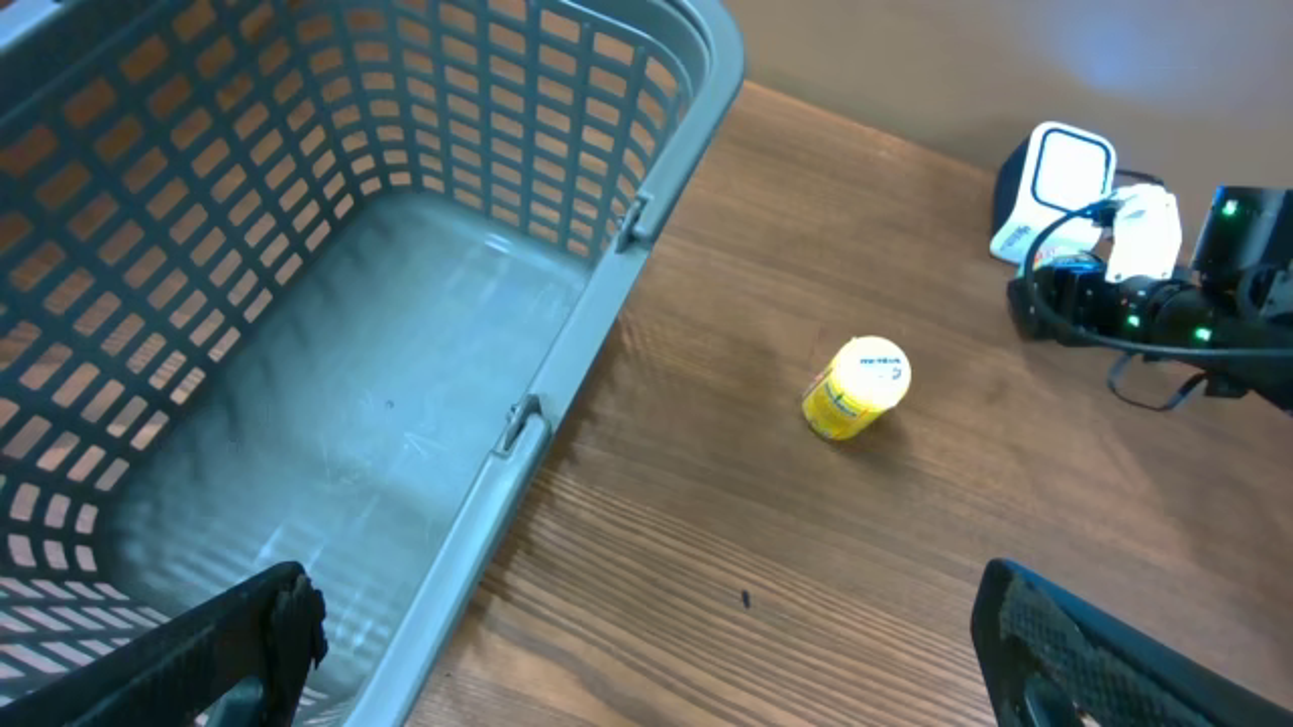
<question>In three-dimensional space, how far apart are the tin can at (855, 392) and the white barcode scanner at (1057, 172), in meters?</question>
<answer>Straight line: 0.359 meters.</answer>
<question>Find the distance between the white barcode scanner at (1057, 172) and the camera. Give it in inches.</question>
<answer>Estimated at 25.0 inches.</answer>
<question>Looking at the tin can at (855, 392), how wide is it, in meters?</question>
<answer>Just about 0.051 meters.</answer>
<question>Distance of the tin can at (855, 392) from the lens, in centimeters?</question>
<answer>About 48.3 centimeters from the camera.</answer>
